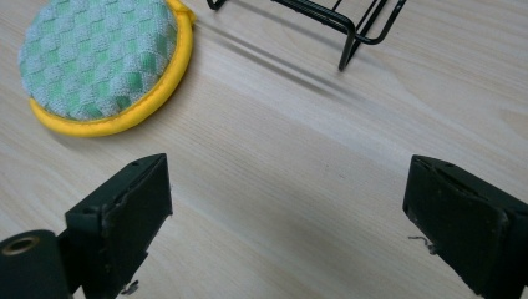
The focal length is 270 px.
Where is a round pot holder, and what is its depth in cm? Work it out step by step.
Position in the image: (107, 47)
Edges: (20, 68), (186, 68)
Size in pixels = 186 − 20 = 166 px
Physical size ≈ 10.5 cm
Distance from the camera = focal length × physical size ÷ size in pixels = 270 × 10.5 ÷ 166 = 17.1 cm
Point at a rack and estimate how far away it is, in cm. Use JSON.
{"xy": [325, 15], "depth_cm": 14.3}
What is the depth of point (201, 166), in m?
0.173
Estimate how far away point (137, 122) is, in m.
0.171
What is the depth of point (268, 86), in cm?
18.4
